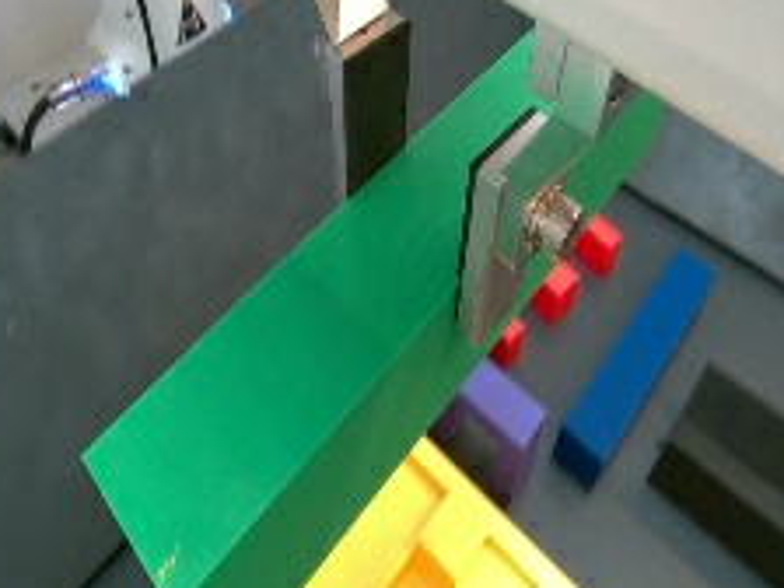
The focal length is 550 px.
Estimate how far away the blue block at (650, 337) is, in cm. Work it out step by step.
Physical span ≈ 20.1 cm
Endpoints: (567, 472), (698, 261)
Apparent span = sqrt((698 - 567)^2 + (472 - 261)^2) = 248 px
Distance from the camera = focal length * physical span / apparent span = 550 * 20.1 / 248 = 44.6 cm
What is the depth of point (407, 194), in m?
0.163
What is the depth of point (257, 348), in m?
0.135
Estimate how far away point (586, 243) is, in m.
0.533
